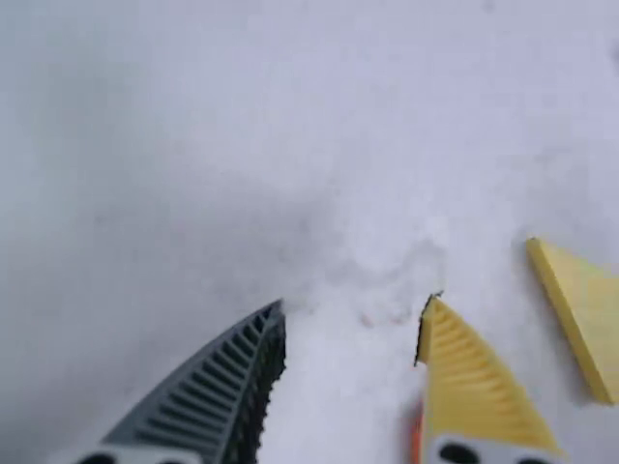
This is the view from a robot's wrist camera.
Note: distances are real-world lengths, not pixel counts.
Any idea how far the spot at pixel [376, 45] is from the spot at pixel [441, 215]? 7.5 centimeters.
Which is nearer in depth, the spot at pixel [376, 45] or the spot at pixel [397, 432]? The spot at pixel [397, 432].
what is distance between the spot at pixel [98, 156] and the spot at pixel [80, 184] 1.2 centimeters.
What distance is the spot at pixel [307, 414] from the camera at? 15.6 centimeters.
Quick one: depth of the spot at pixel [80, 184]? 16.1 centimeters.
What distance separates the spot at pixel [441, 215] from the camera? 17.3 centimeters.
